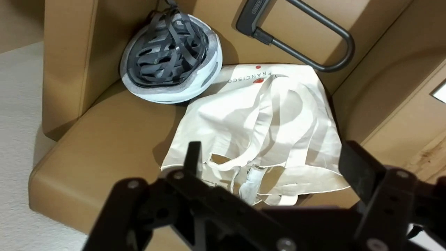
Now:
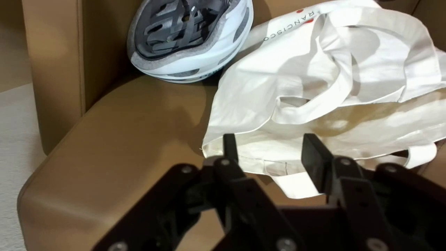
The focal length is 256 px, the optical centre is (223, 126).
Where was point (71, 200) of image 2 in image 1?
[68, 186]
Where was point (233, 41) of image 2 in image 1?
[201, 86]
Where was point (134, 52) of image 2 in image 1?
[126, 73]
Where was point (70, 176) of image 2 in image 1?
[68, 168]
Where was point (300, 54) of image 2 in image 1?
[244, 108]
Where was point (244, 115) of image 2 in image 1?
hidden
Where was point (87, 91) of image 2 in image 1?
[85, 101]
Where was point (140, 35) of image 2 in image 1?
[132, 59]
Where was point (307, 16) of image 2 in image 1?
[261, 74]
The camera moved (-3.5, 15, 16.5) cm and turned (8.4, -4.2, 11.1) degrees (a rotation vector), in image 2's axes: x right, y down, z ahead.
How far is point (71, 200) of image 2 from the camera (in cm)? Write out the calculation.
Same point in image 1: (68, 186)
Lens distortion: small
Without the rotation = (68, 186) rotated by (-8.4, 4.2, -11.1) degrees = (103, 252)
Parallax in y = 252 - 200 = 52 px
Pixels from centre = 252 - 126 = 126 px
Depth = (focal length × move down - pixels from centre × move ahead) / parallax = (256 × 15 - 126 × 16.5) / 52 = (3840 - 2079) / 52 = 1761 / 52 = 33.9 cm
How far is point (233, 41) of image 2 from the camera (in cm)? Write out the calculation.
Same point in image 1: (201, 86)
Lens distortion: small
Without the rotation = (201, 86) rotated by (-8.4, 4.2, -11.1) degrees = (216, 127)
Parallax in y = 127 - 41 = 86 px
Pixels from centre = 127 - 126 = 1 px
Depth = (focal length × move down - pixels from centre × move ahead) / parallax = (256 × 15 - 1 × 16.5) / 86 = (3840 - 16.5) / 86 = 3823.5 / 86 = 44.5 cm
